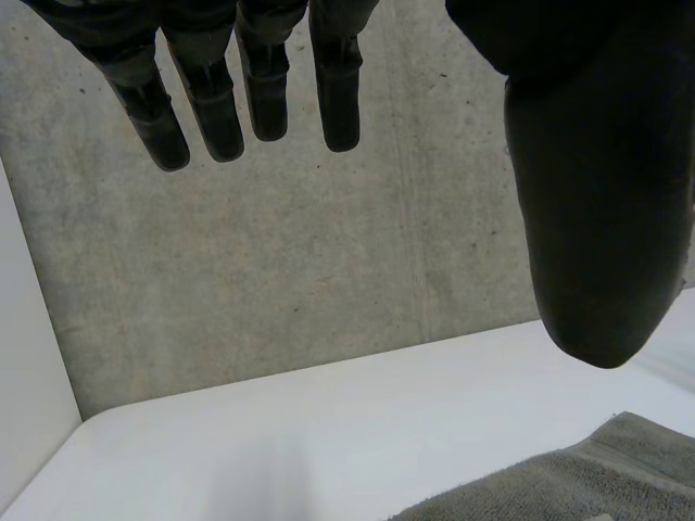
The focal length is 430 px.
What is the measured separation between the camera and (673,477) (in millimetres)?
364

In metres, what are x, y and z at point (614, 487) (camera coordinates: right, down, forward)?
(0.223, 0.188, 0.355)

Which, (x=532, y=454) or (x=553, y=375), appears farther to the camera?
(x=553, y=375)

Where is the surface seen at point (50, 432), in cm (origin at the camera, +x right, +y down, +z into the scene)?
(-40.7, 23.0, 57.7)

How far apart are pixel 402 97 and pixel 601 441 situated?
1.700ft

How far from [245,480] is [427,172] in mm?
500

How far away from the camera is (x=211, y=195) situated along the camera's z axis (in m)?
0.637

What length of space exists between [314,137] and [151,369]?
445 mm

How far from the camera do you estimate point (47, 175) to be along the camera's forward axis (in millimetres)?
601

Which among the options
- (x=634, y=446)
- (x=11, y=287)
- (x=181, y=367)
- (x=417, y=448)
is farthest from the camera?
(x=181, y=367)

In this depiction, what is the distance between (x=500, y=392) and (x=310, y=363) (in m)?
0.303

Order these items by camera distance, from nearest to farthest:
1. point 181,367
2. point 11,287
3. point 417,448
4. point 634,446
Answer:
1. point 634,446
2. point 417,448
3. point 11,287
4. point 181,367

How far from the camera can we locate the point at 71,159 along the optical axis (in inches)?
23.68

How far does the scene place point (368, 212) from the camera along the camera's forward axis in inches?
26.64

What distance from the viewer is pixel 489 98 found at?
0.671 meters

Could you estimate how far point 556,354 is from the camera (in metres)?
0.625

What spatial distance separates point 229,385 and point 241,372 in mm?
27

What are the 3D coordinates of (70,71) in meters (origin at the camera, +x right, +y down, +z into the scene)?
(-0.383, -0.266, 0.581)

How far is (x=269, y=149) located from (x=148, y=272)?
26.3cm

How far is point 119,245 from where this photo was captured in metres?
0.632

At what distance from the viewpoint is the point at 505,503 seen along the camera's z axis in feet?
1.165

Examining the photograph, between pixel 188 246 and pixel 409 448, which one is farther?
pixel 188 246

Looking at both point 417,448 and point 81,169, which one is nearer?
point 417,448
